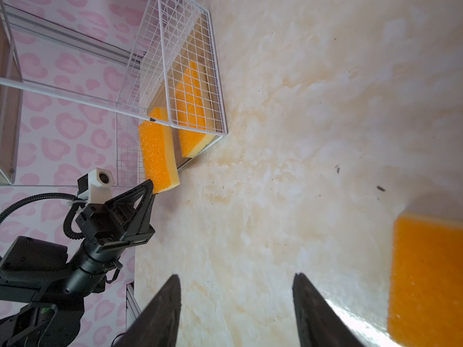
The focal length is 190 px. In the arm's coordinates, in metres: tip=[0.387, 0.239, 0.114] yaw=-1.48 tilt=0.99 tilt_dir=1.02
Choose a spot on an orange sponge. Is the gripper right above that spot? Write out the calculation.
Orange sponge: pixel (452, 289)
Where the gripper would land: (331, 243)
Gap right in the picture ≈ 0.068 m
Gap up in the picture ≈ -0.005 m
Picture right, in the arm's axes = (cos(yaw), sin(yaw)) = (cos(-1.48), sin(-1.48)) = (0.091, -0.996)
Picture up, in the arm's axes = (-sin(yaw), cos(yaw)) = (0.996, 0.091)
Move = gap right * picture right + gap up * picture up = 0.068 * (0.091, -0.996) + (-0.005) * (0.996, 0.091) = (0.001, -0.068) m
New position = tip + move = (0.387, 0.239) + (0.001, -0.068) = (0.388, 0.171) m
Distance to move = sqrt(0.001^2 + (-0.068)^2) = 0.068 m
Lined up (within 0.02 m)? 0.068 >= 0.02, so no
